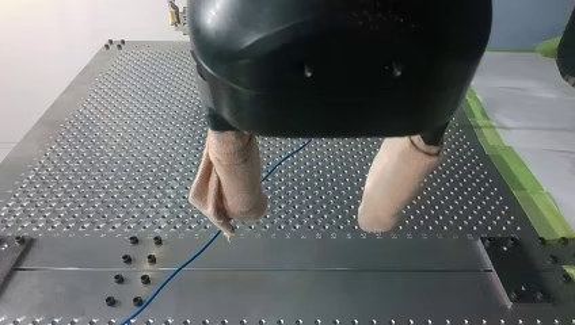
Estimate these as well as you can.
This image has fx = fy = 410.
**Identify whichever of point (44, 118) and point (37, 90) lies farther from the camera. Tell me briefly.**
Point (37, 90).

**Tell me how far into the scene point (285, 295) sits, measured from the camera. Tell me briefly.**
Somewhere near 45.0 centimetres.

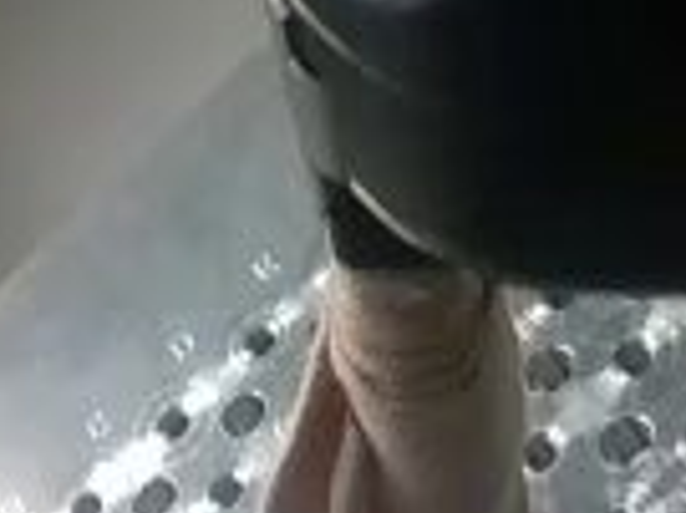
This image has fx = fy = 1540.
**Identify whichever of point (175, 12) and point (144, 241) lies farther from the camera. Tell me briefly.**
Point (175, 12).

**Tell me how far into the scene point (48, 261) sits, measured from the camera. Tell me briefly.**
Somewhere near 31.3 centimetres.

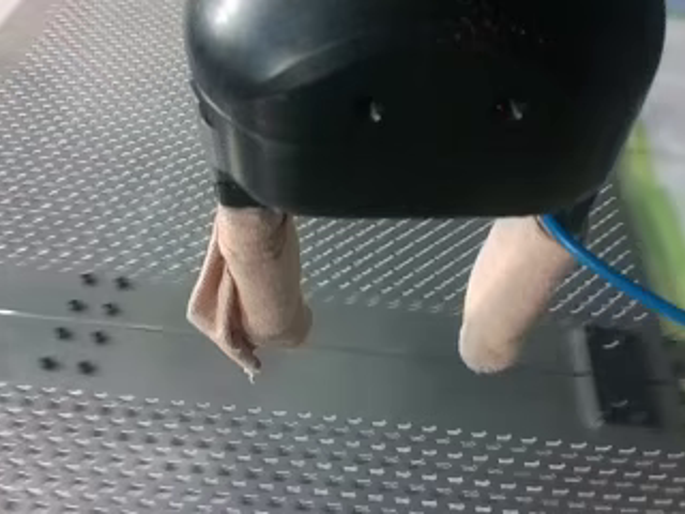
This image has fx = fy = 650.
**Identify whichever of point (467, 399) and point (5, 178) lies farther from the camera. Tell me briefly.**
Point (5, 178).

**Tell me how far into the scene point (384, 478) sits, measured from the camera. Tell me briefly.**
Somewhere near 46.5 centimetres.

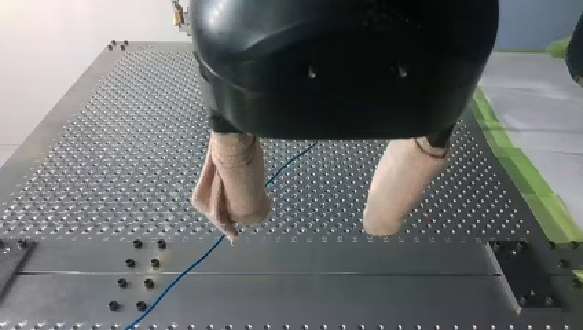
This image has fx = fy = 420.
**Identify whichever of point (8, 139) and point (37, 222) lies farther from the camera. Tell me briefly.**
Point (8, 139).

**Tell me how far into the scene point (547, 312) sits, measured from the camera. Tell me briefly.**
Somewhere near 44.3 centimetres.

